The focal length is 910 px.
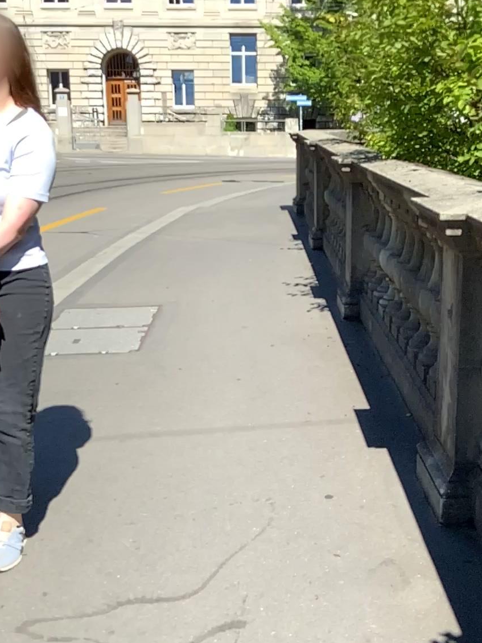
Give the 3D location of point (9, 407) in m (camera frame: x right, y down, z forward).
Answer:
(-0.73, 0.27, 2.89)

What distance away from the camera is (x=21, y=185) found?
2.87m

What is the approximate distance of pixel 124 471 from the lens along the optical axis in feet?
11.8

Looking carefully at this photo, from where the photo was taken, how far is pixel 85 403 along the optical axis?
4513mm

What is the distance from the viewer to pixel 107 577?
9.04 feet

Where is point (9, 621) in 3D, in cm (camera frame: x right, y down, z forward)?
(-65, 84, 254)

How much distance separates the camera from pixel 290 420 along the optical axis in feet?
13.5

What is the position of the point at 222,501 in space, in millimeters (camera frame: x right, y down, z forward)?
(-68, 652, 3267)

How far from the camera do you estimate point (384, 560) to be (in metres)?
2.77

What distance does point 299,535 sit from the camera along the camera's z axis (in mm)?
2973

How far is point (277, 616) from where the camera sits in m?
2.49

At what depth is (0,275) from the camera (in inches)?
113
